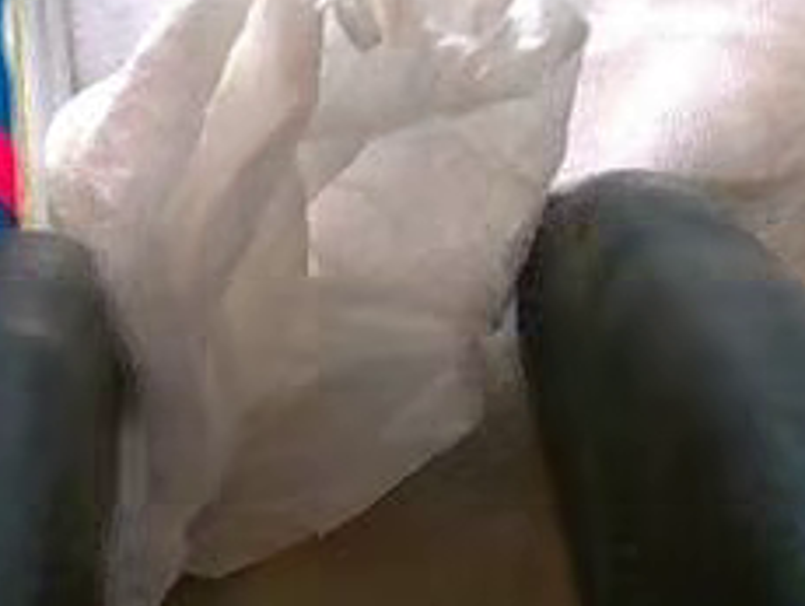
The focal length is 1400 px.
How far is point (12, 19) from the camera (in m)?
0.107
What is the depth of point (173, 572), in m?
0.098
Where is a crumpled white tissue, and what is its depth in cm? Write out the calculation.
Pixel: (320, 99)
Edges: (102, 269), (546, 186)
Apparent size = sqrt((546 - 102)**2 + (269 - 186)**2) = 452 px
True size ~ 3.1 cm
Depth = focal length * true size / apparent size = 1400 * 3.1 / 452 = 9.6 cm
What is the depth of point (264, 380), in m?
0.093
